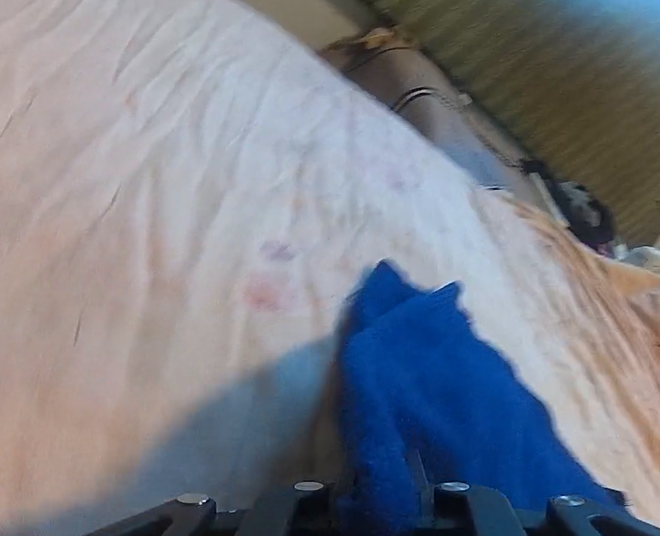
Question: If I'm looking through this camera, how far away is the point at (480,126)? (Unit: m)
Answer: 1.274 metres.

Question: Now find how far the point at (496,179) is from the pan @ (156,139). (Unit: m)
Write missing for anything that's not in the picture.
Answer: missing

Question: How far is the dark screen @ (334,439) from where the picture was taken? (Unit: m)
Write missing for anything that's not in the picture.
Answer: missing

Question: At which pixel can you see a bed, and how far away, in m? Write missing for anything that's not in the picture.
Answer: (56,161), 0.183 metres

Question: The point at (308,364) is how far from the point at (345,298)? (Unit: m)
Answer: 0.059 metres.

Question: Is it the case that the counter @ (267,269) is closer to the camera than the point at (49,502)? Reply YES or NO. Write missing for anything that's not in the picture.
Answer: missing

